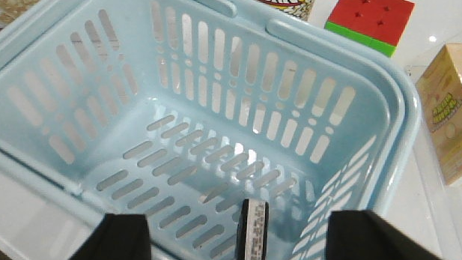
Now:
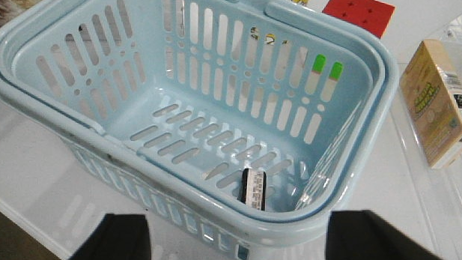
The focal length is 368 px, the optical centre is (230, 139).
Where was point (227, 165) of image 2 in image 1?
[227, 186]
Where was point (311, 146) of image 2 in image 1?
[318, 166]
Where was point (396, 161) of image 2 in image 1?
[410, 178]
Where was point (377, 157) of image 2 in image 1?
hidden
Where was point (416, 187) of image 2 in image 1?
[431, 208]
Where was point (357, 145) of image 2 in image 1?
[370, 207]
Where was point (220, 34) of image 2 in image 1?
[217, 46]
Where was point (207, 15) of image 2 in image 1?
[201, 28]
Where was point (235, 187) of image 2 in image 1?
[235, 211]
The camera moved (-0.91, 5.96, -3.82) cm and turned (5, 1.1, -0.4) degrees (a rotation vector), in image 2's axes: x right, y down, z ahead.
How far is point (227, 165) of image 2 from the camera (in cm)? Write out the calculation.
Match in image 1: (227, 186)
Lens distortion: small
Corrected for the turn = (227, 186) rotated by (-5, -1.1, 0.4) degrees = (219, 219)
Shift in y = 219 − 165 = 54 px
Pixels from centre = 219 − 139 = 80 px
Depth = (focal length × move down − pixels from centre × move ahead) / shift = (368 × 5.96 − 80 × (-3.82)) / 54 = (2193.28 − (-305.6)) / 54 = 2498.88 / 54 = 46.3 cm
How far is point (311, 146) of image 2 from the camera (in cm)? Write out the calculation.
Match in image 1: (318, 166)
Lens distortion: small
Corrected for the turn = (318, 166) rotated by (-5, -1.1, 0.4) degrees = (311, 199)
Shift in y = 199 − 146 = 53 px
Pixels from centre = 199 − 139 = 60 px
Depth = (focal length × move down − pixels from centre × move ahead) / shift = (368 × 5.96 − 60 × (-3.82)) / 53 = (2193.28 − (-229.2)) / 53 = 2422.48 / 53 = 45.7 cm
